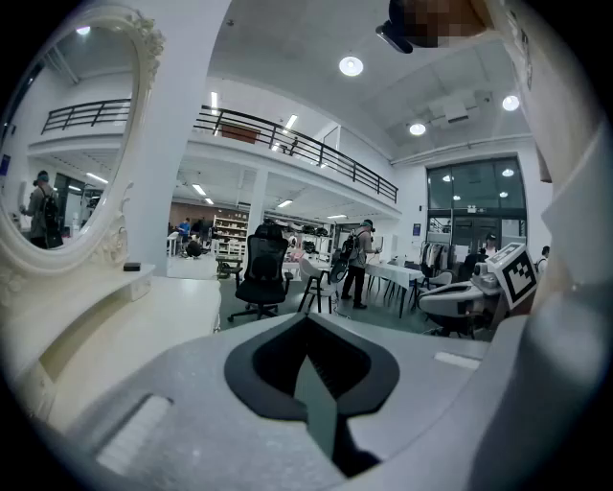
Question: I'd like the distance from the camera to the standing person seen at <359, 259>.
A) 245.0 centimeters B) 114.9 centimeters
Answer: A) 245.0 centimeters

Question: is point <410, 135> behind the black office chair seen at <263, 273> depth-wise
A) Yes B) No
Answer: A) Yes

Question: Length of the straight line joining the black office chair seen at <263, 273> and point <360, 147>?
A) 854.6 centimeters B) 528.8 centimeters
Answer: B) 528.8 centimeters

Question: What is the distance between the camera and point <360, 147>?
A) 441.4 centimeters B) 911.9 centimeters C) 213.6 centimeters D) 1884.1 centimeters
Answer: A) 441.4 centimeters

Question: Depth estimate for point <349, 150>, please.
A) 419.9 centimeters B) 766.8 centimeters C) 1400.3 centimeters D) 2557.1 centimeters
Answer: A) 419.9 centimeters

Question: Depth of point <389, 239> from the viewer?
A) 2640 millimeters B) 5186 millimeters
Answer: B) 5186 millimeters

